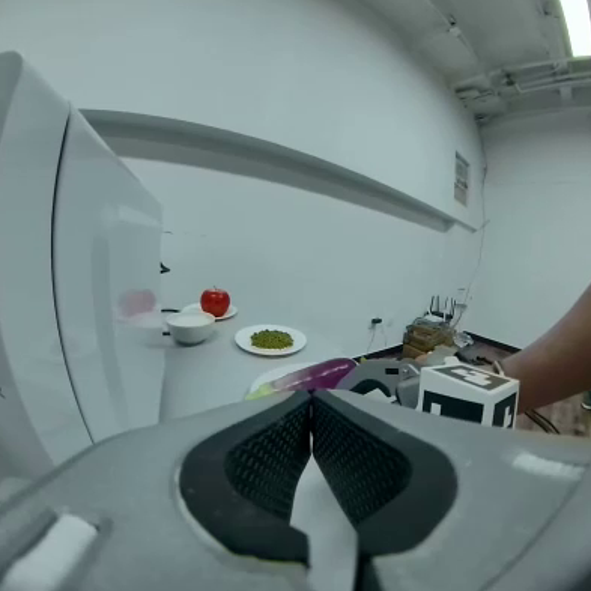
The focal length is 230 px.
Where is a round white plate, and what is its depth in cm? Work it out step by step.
Pixel: (244, 337)
Edge pixels: (235, 340), (306, 340)
Apparent size = 306 - 235 = 71 px
True size ≈ 15.1 cm
Depth = focal length · true size / apparent size = 230 · 15.1 / 71 = 48.9 cm
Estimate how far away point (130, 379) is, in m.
0.12
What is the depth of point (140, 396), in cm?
14.2
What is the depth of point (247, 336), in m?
0.48
